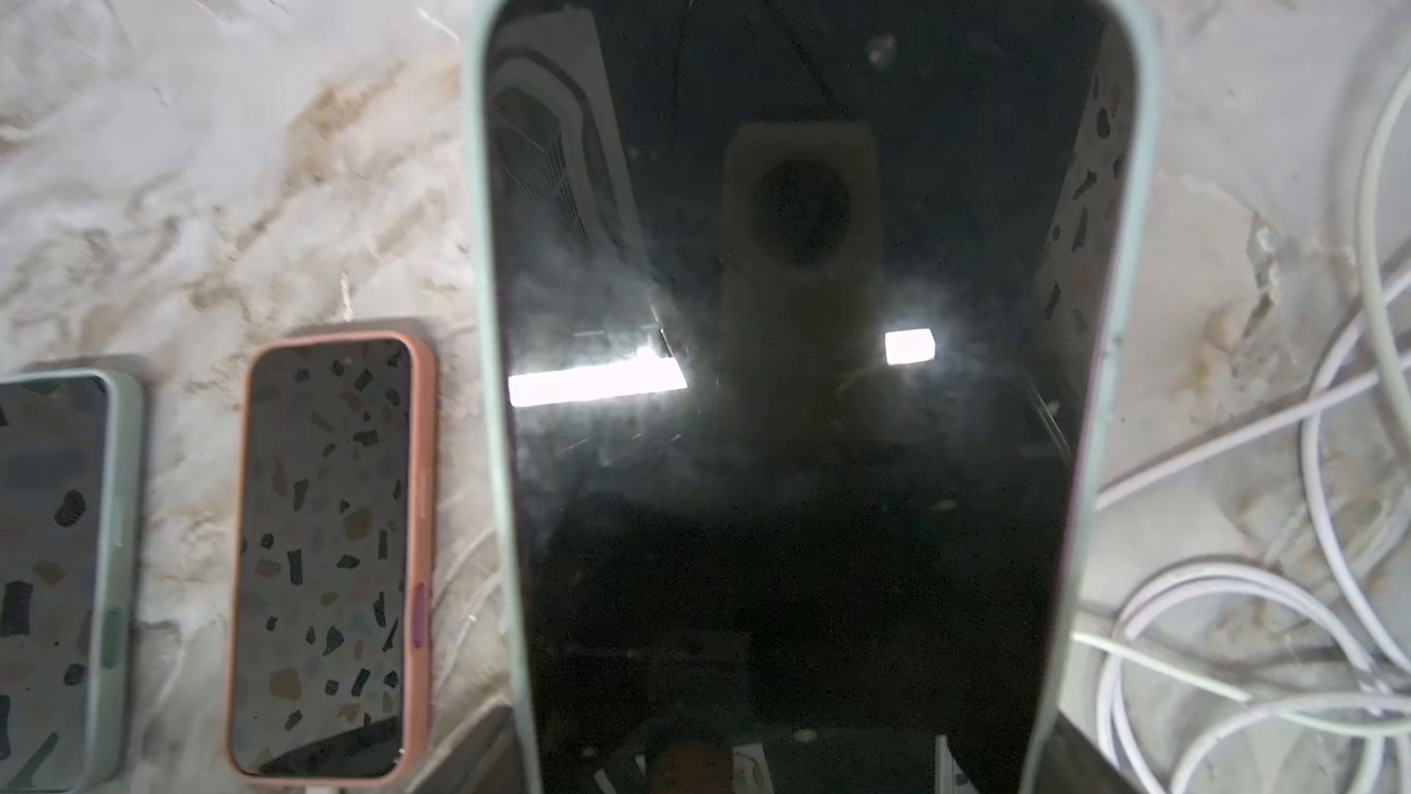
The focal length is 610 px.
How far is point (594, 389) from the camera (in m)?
0.074
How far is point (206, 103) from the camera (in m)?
0.264
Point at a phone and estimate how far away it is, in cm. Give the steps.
Pixel: (334, 492)
Edge pixels: (237, 554), (432, 561)
Apparent size = √((432 - 237)² + (561 - 554)²) = 195 px
Real size ≈ 7.6 cm
Depth = focal length × real size / apparent size = 610 × 7.6 / 195 = 23.8 cm
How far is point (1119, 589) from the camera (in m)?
0.199
